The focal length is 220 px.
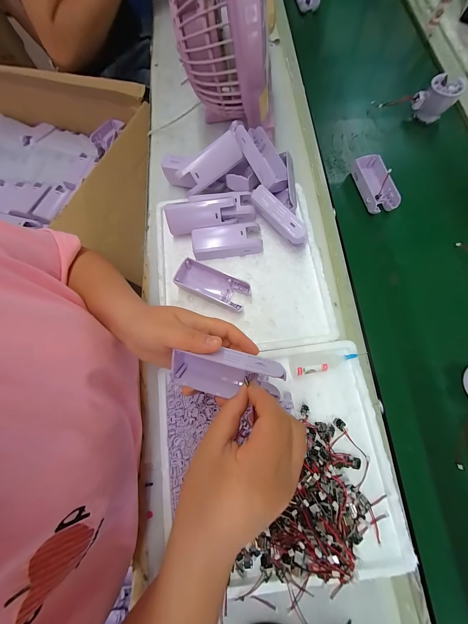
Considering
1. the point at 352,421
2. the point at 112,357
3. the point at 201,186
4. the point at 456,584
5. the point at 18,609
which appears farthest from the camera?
the point at 456,584

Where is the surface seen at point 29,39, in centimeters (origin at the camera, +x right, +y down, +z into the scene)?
(-145.7, -193.9, 154.3)

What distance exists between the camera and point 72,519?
0.553 feet

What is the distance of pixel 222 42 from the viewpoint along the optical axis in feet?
0.895

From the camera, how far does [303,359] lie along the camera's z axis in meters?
0.297

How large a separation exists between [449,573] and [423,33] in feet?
4.478

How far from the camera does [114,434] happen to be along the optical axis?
0.712ft

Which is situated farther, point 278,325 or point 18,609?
point 278,325

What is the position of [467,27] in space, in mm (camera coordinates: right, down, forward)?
(547, -667, 509)

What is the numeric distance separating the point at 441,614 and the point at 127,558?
2.745 ft

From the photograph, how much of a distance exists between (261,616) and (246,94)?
67.4 centimetres

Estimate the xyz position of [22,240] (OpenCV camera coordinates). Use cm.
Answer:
(-24.9, -8.5, 25.6)

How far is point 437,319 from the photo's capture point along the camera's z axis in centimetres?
43.2

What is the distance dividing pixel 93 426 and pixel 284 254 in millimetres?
325

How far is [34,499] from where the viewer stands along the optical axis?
0.156 meters

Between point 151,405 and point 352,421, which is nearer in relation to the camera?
point 352,421

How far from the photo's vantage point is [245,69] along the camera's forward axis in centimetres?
29.6

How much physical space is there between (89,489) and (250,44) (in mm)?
518

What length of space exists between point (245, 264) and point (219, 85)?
0.860ft

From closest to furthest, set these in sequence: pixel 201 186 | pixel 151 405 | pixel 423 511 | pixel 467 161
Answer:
pixel 151 405 → pixel 201 186 → pixel 467 161 → pixel 423 511

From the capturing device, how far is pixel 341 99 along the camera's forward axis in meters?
1.225

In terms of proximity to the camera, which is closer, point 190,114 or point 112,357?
point 112,357

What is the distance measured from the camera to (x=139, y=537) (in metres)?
0.270
